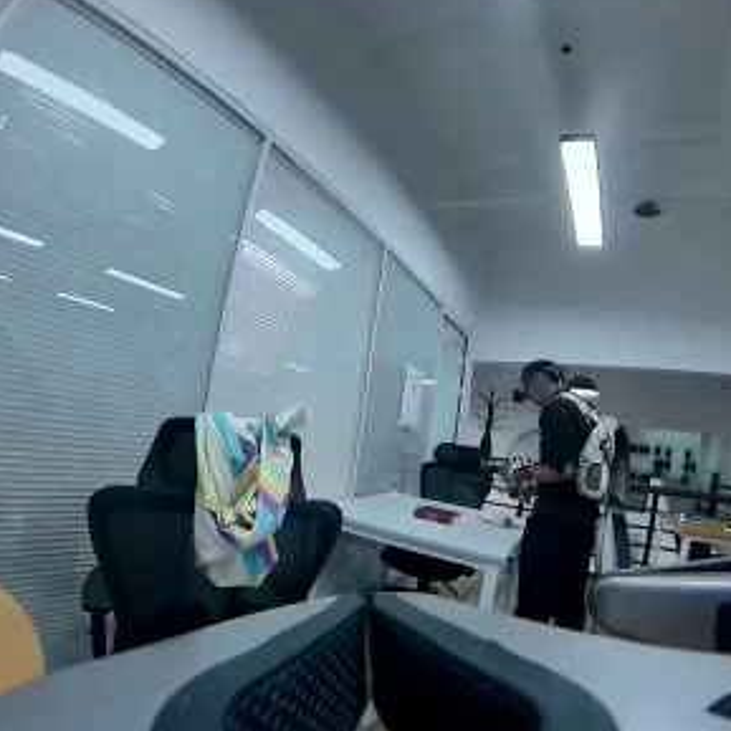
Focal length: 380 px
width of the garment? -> 154 millimeters
